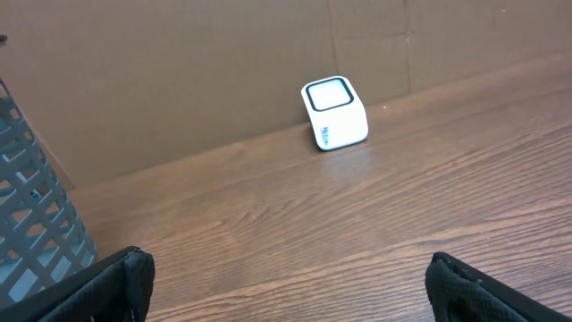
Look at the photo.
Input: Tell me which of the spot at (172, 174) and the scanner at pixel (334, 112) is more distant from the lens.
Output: The spot at (172, 174).
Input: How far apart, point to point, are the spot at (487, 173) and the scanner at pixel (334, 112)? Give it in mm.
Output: 229 millimetres.
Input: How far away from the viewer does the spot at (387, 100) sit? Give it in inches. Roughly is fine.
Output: 24 inches.
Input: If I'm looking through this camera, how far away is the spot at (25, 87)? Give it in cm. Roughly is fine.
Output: 56 centimetres.
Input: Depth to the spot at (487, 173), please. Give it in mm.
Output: 354 millimetres.
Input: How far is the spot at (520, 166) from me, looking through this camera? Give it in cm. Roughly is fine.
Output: 35 centimetres.
